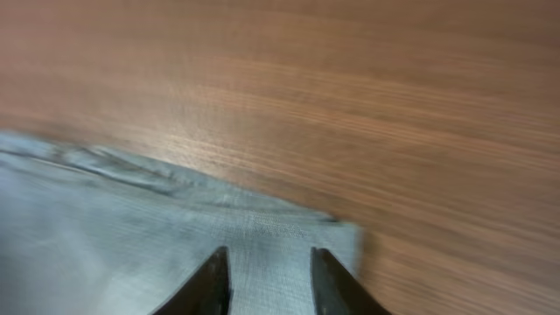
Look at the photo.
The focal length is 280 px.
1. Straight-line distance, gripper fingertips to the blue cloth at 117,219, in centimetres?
approximately 13.7 centimetres
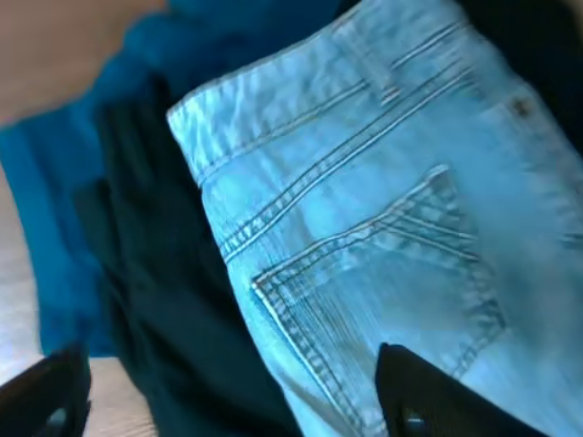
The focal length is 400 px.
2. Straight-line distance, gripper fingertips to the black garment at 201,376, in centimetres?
approximately 14.4 centimetres
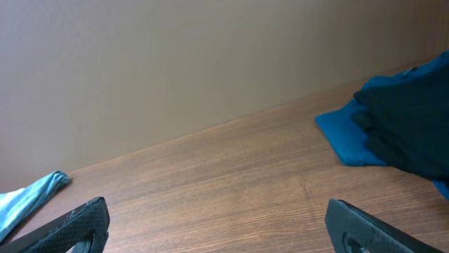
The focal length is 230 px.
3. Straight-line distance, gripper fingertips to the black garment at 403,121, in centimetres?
approximately 33.2 centimetres
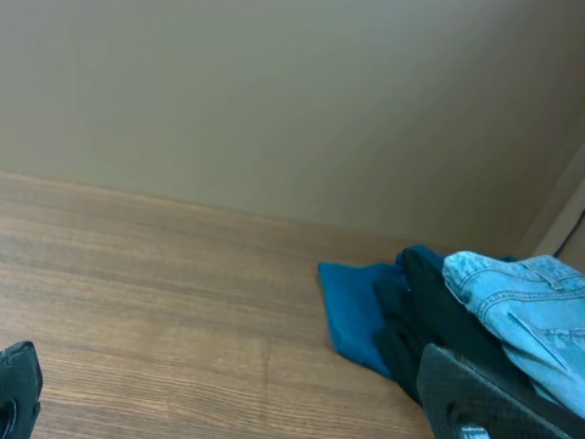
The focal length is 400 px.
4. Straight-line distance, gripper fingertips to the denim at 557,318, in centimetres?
approximately 43.9 centimetres
